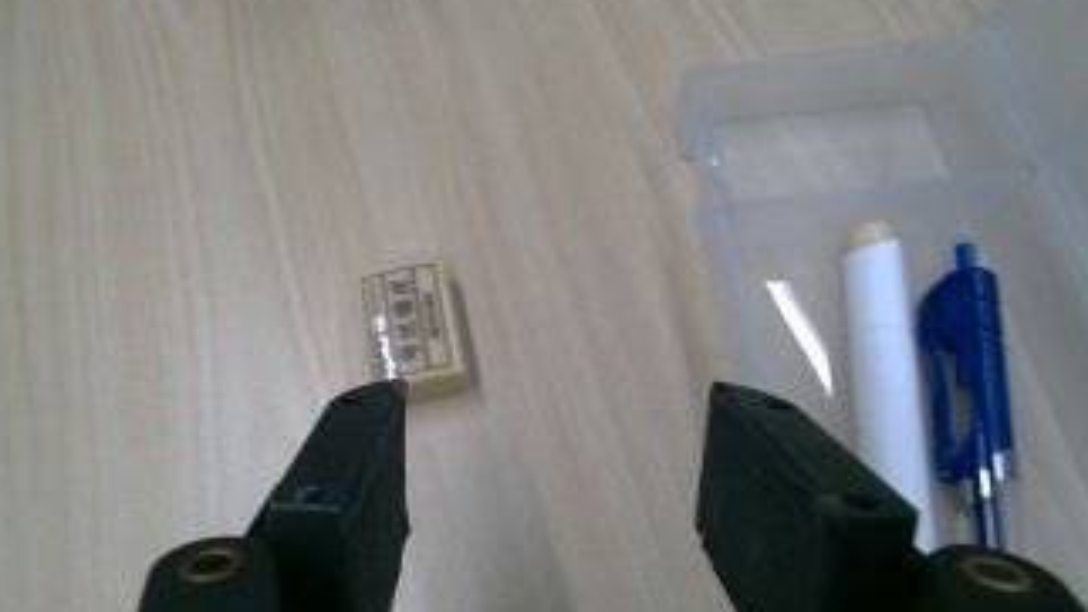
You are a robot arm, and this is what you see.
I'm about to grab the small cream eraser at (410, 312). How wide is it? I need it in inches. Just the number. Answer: 0.8
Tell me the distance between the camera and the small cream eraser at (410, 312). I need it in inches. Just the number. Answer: 6.7
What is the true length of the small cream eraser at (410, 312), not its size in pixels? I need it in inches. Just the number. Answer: 1.3
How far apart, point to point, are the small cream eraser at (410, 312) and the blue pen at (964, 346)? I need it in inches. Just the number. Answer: 4.8
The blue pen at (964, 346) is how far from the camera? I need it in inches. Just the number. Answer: 6.2
